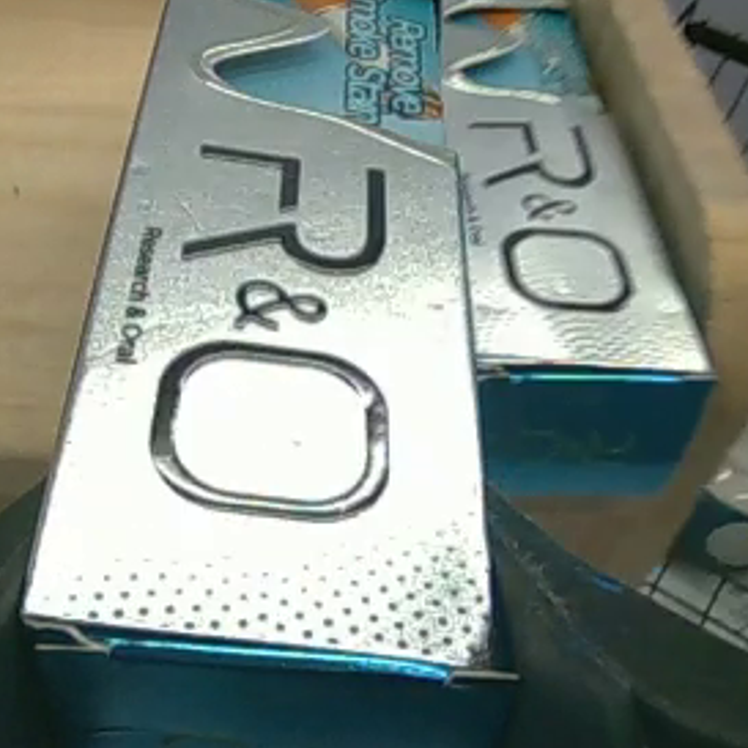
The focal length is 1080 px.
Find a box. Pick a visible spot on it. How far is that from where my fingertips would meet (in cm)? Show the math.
Where the fingertips would meet: at (269, 493), depth: about 14.9 cm
Box: at (261, 606), depth: about 10.6 cm
Forward = object depth - fingertip depth = 10.6 - 14.9 = -4.3 cm
Right of the fingertips: about 0.0 cm
Down from the fingertips: about 0.6 cm
Distance = sqrt(forward^2 + right^2 + down^2) = sqrt((-4.3)^2 + 0.0^2 + 0.6^2) = 4.3 cm
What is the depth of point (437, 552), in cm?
11.2
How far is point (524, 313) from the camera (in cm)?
20.6
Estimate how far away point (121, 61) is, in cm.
32.1
